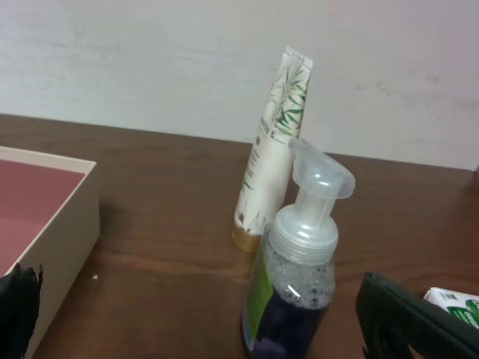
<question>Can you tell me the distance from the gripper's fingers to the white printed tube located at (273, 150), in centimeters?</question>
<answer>21.9</answer>
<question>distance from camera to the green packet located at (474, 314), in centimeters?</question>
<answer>27.7</answer>
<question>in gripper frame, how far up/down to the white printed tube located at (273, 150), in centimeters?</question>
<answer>down: 2.8</answer>
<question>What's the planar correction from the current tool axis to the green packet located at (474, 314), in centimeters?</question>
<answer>right: 23.9, then down: 15.1</answer>
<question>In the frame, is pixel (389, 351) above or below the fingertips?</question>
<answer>below</answer>
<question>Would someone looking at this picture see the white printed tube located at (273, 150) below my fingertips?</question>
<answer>no</answer>
